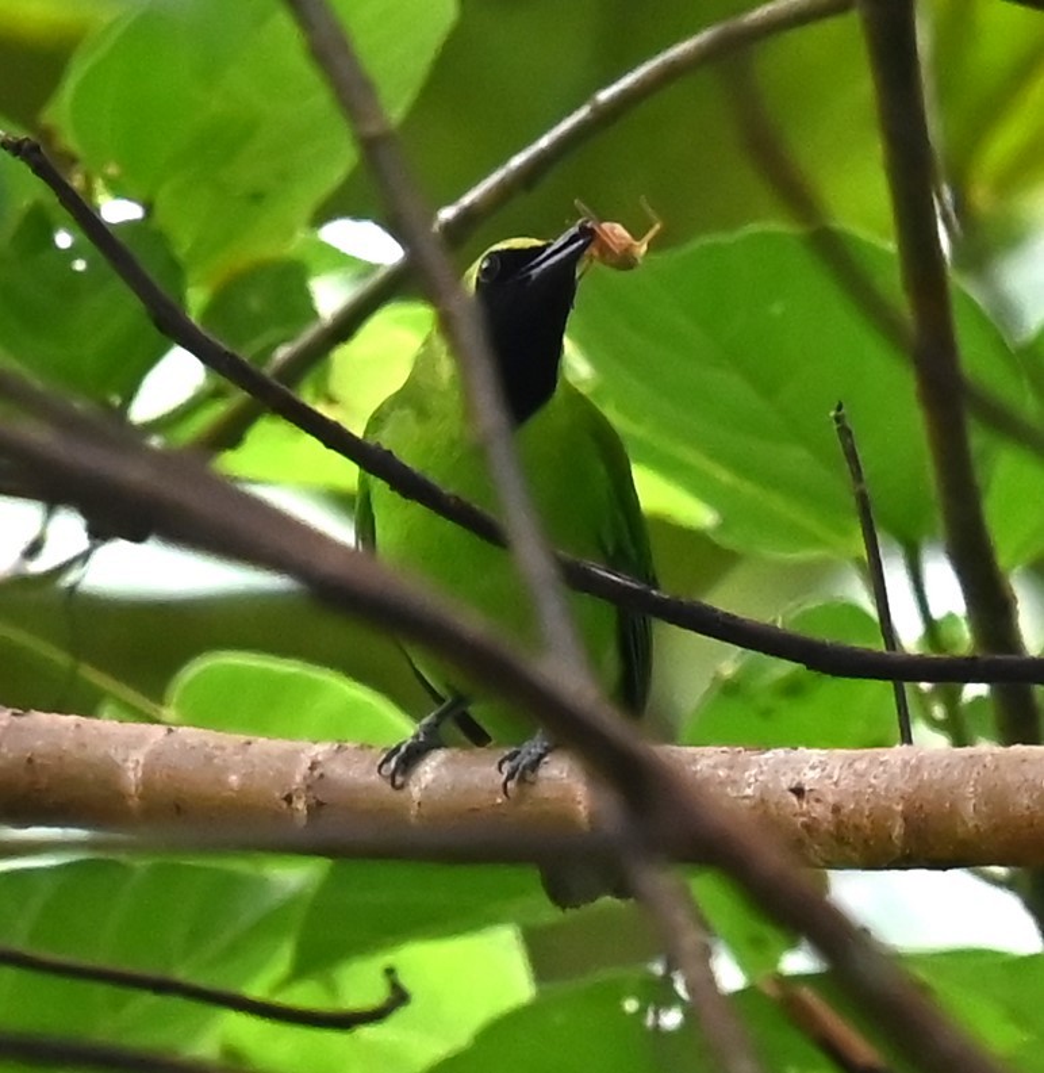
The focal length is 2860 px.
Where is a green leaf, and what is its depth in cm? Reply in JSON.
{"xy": [770, 389], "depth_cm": 64.3}
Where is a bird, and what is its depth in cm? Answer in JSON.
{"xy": [561, 506], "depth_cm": 79.1}
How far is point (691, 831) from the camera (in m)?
0.34
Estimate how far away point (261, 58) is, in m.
0.66
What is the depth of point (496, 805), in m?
0.59
